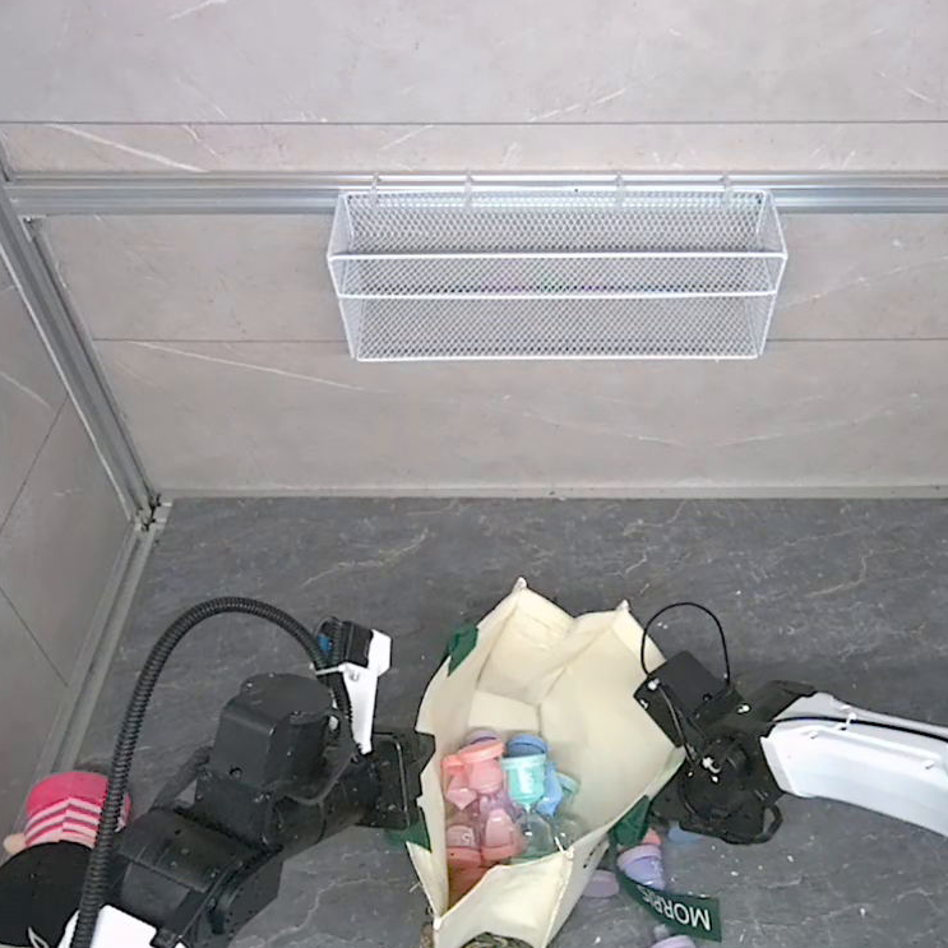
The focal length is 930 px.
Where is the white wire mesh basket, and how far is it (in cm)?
(647, 290), 95.6 cm
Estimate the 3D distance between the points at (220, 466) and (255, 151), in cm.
45.0
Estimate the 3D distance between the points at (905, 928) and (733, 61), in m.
0.820
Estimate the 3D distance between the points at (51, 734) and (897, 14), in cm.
113.7
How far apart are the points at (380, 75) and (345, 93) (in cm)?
3.9
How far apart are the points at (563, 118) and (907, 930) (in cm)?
83.9
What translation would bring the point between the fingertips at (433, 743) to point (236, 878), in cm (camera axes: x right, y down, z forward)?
-8.0, 3.1, -24.0
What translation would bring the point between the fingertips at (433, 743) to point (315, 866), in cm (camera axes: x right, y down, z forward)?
-13.5, 15.2, 16.5
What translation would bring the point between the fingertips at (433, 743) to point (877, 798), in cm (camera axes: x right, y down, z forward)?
30.4, 0.7, -15.7
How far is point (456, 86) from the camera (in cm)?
86.4
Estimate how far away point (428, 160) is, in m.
0.923
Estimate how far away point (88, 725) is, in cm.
104.5
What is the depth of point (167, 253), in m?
1.006
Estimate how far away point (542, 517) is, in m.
1.218
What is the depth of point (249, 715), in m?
0.538
